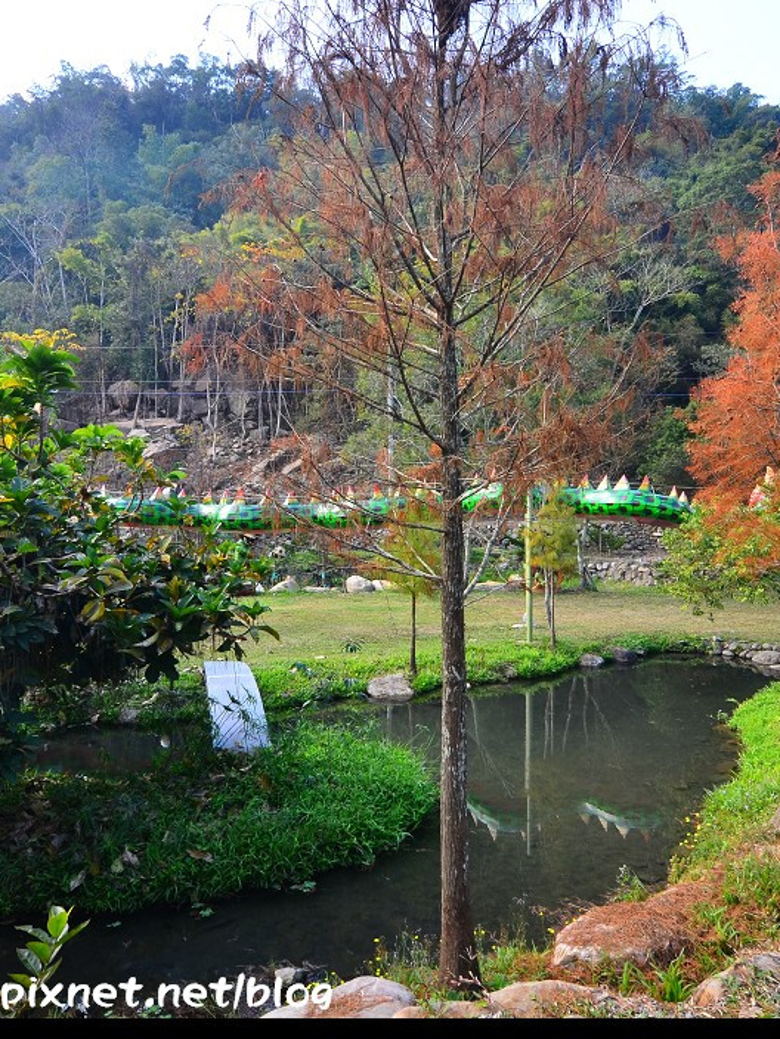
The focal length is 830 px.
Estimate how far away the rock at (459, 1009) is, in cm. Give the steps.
Edges: (436, 1009), (487, 1009)
True size ≈ 18.9 cm
Size in the image = 487 - 436 = 51 px
Distance from the camera = focal length · true size / size in the image = 830 · 18.9 / 51 = 307.6 cm
